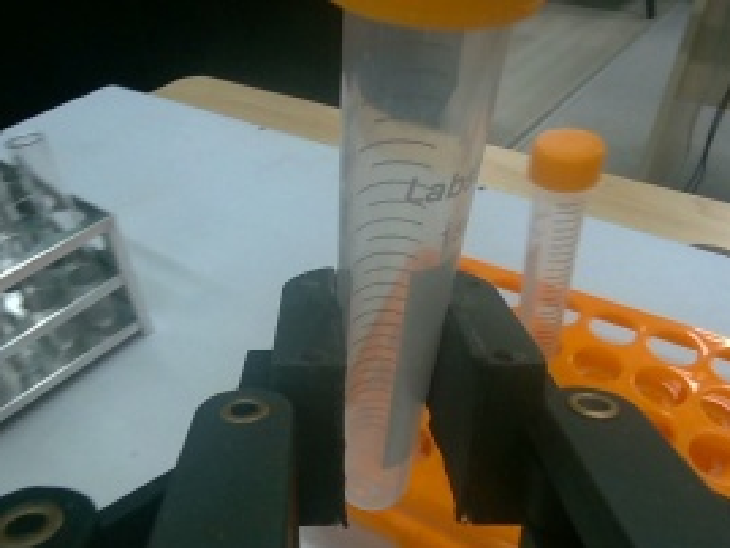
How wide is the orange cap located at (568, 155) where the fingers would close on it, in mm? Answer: 20
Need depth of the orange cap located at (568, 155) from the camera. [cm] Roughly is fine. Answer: 17
